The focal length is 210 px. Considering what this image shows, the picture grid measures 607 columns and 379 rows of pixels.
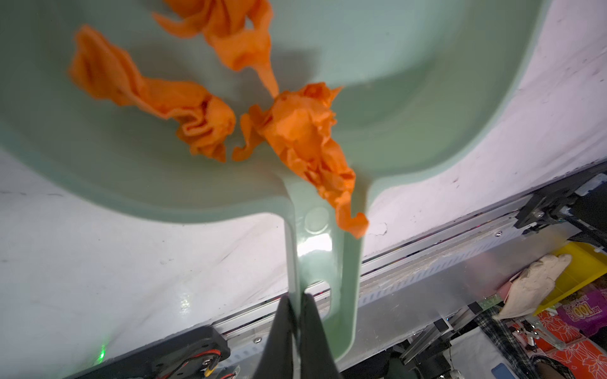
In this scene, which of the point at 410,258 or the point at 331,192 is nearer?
the point at 331,192

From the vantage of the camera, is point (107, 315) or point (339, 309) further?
point (107, 315)

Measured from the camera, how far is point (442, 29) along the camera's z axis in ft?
0.265

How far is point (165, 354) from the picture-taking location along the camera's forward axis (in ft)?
0.602

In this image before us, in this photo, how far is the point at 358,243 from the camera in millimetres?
78

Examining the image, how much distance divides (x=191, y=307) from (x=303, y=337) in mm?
135

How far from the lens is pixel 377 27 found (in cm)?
7.7

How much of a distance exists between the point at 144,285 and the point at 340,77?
15.8cm

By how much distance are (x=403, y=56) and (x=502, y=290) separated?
0.817 m

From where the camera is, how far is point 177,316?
0.168 metres

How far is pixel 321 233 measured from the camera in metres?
0.080

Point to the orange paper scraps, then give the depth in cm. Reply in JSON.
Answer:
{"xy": [296, 131], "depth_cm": 6.0}

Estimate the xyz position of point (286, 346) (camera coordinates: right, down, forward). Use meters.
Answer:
(-0.004, 0.047, 0.067)

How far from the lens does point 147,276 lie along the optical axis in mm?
131

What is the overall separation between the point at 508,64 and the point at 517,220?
1.136ft

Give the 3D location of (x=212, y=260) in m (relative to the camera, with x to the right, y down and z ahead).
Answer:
(-0.056, 0.045, 0.141)

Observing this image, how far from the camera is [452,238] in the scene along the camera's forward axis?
0.265m

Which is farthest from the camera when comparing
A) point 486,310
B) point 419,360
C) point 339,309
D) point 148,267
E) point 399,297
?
point 419,360
